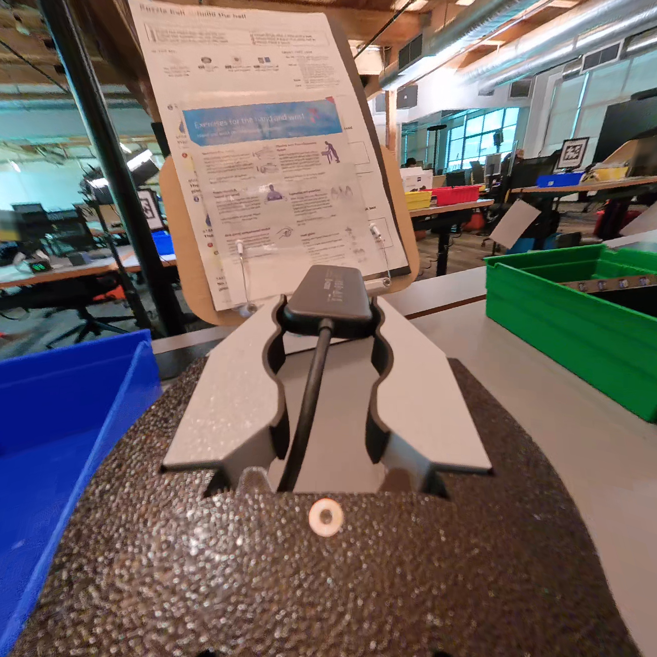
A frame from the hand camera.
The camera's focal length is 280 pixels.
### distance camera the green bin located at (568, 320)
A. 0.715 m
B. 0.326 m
B

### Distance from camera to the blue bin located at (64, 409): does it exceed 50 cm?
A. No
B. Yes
A

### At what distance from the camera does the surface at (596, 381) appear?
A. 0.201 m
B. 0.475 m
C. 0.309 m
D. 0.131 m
C

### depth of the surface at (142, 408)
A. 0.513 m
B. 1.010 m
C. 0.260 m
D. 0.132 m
C

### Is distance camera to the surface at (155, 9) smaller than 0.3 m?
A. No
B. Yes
A

